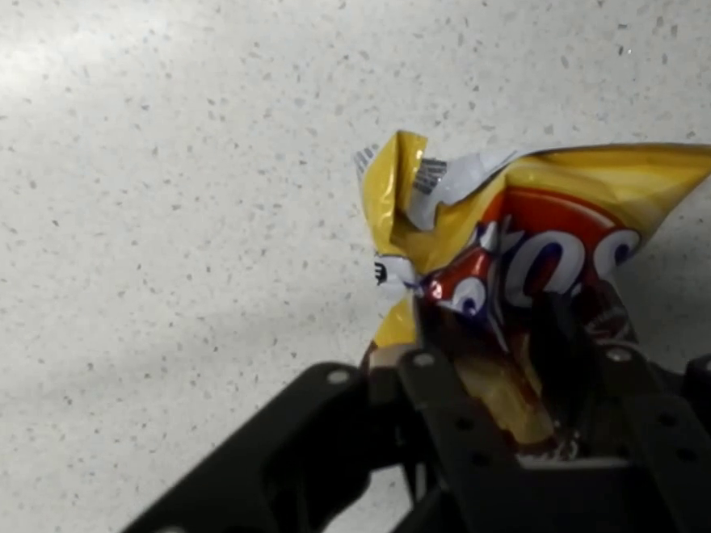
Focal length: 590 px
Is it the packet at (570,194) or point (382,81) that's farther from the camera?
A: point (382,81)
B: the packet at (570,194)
A
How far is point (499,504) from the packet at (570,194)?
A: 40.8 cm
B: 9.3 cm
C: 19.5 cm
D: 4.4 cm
B
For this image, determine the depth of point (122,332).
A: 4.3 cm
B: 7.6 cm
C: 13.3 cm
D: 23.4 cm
D
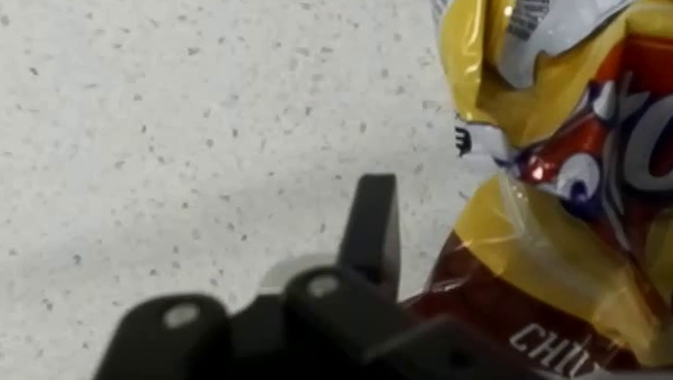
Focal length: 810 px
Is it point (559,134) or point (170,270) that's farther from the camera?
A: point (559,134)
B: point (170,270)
B
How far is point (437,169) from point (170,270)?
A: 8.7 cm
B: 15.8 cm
A
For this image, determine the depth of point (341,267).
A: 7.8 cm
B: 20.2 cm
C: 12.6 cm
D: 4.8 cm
C
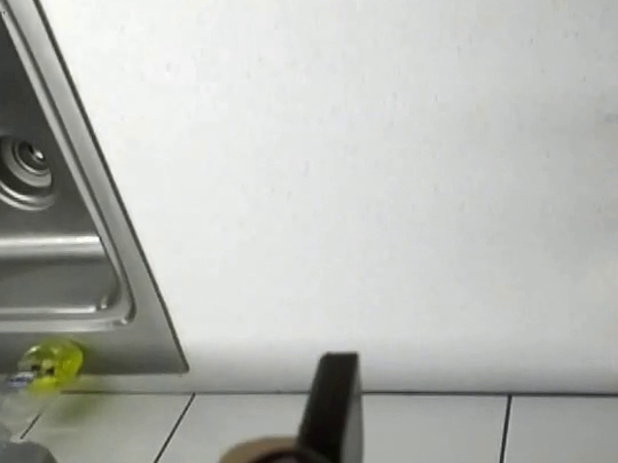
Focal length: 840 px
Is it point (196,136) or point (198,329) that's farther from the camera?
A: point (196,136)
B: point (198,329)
B
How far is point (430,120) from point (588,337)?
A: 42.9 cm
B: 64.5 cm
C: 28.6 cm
C
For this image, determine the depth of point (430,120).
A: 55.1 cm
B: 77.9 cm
B
